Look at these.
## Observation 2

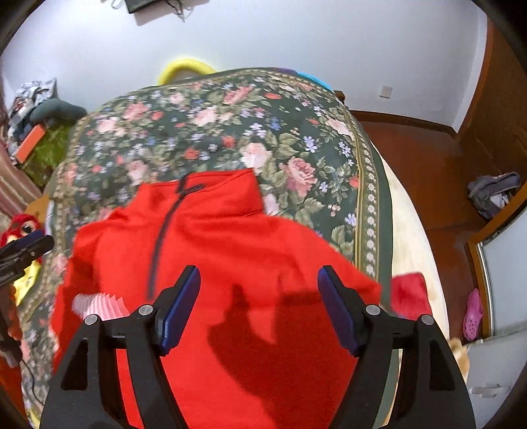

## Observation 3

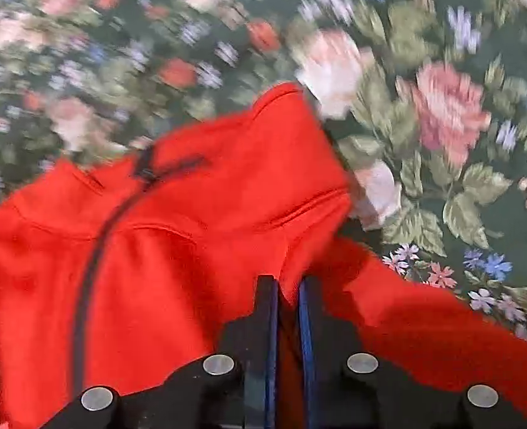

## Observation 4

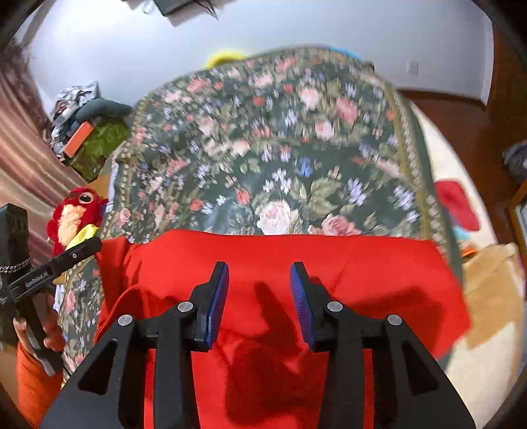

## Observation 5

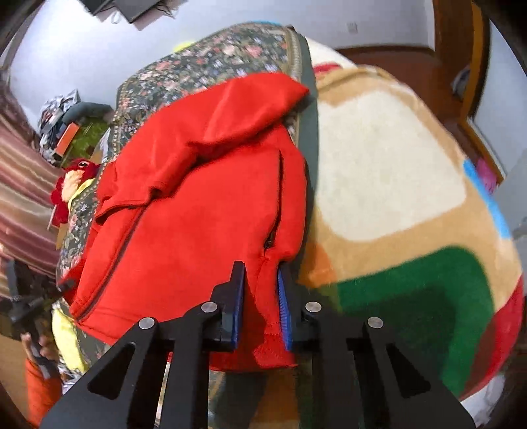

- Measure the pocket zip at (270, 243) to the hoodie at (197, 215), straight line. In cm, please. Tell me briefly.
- ~7.6 cm
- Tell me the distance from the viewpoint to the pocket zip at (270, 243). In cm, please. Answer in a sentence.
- The depth is 14.0 cm.
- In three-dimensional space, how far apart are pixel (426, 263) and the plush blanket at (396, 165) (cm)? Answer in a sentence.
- It comes to 9.1 cm.
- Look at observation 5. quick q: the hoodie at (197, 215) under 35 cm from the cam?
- yes
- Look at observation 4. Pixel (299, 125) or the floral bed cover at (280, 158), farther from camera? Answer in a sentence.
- Pixel (299, 125) is the farther one.
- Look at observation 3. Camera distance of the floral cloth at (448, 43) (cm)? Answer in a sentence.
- The floral cloth at (448, 43) sits about 19.8 cm away.
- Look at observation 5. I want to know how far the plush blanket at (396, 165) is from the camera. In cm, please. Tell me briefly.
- Maybe 14.5 cm.
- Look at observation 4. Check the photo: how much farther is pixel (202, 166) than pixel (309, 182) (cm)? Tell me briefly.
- Close to 7.0 cm.
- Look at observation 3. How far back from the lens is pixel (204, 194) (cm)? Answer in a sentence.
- That's 14.1 cm.
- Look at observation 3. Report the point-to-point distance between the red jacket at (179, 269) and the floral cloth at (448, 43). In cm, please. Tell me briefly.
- Best guess: 19.9 cm.
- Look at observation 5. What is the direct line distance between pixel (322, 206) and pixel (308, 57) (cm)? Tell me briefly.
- Just about 42.8 cm.
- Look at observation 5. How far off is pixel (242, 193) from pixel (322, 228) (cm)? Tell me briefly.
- About 7.3 cm apart.
